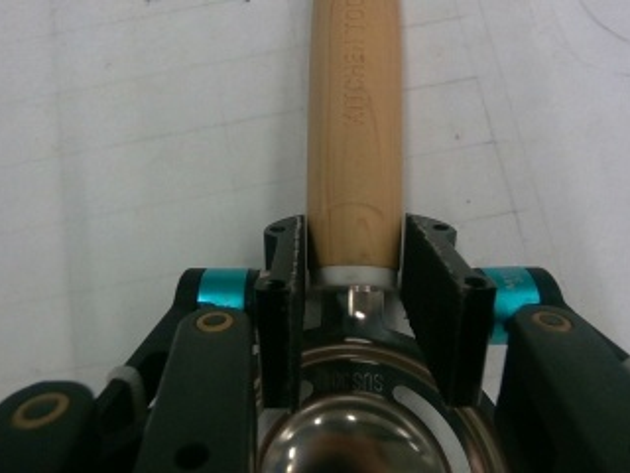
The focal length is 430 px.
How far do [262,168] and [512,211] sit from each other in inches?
2.63

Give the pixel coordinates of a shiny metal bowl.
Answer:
[357,434]

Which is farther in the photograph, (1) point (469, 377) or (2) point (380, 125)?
(2) point (380, 125)

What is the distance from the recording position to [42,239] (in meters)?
0.115

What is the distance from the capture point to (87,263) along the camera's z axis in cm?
11.3

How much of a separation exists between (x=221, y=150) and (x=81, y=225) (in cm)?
4.3

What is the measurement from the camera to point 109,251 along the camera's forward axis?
0.373 feet

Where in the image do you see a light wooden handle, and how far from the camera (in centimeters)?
(353, 127), 9.2 centimeters

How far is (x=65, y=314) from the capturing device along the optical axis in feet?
0.364

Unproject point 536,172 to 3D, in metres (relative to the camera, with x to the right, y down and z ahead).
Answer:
(0.058, -0.017, 0.113)

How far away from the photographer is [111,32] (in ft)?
0.415

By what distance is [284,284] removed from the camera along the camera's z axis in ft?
0.229

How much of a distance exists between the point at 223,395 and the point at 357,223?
4.8cm

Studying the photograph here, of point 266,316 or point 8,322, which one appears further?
point 8,322

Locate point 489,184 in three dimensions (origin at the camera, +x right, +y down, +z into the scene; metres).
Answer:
(0.046, -0.014, 0.113)

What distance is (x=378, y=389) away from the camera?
0.263 ft

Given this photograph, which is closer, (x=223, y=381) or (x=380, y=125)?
(x=223, y=381)

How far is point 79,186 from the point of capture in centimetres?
11.8

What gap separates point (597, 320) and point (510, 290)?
48 mm
